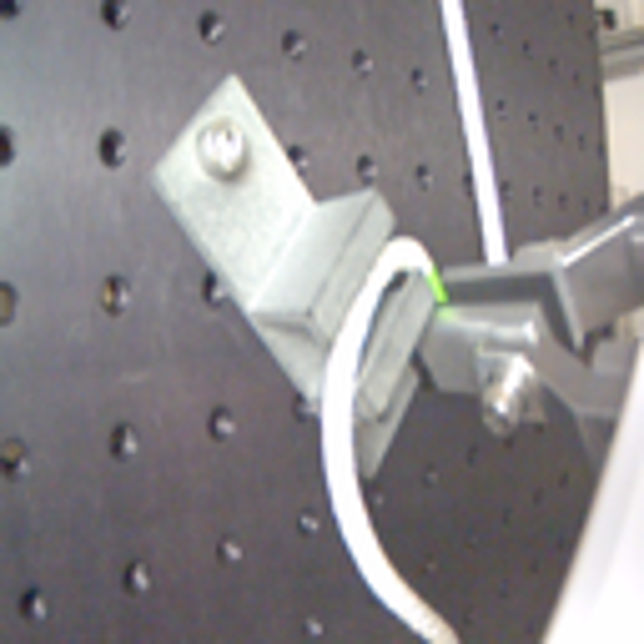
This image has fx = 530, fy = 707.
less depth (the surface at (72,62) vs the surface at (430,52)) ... The surface at (72,62)
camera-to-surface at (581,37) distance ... 245 mm
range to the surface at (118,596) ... 109 mm
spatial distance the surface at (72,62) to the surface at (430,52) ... 116 mm
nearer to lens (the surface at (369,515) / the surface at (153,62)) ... The surface at (153,62)
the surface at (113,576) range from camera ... 108 mm
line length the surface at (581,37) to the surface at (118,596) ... 280 mm
